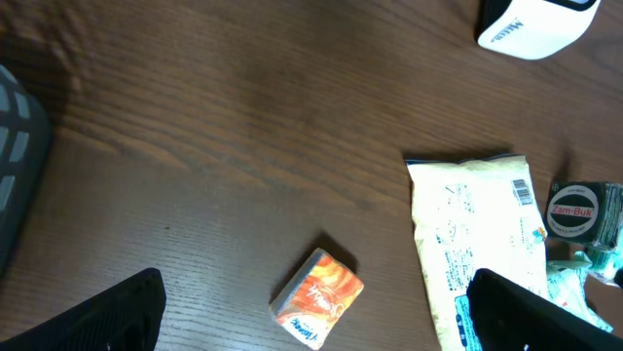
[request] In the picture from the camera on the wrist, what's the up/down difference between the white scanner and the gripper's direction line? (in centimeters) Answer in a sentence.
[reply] On the wrist cam picture, the white scanner is away from where the fingers aim, vertically, by 6.8 cm up.
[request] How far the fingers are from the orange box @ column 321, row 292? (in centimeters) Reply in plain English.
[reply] Straight-line range from the fingertips to the orange box: 19.2 cm.
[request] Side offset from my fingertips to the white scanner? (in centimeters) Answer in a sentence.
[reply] The TCP must translate sideways to align with the white scanner, by 20.8 cm to the right.
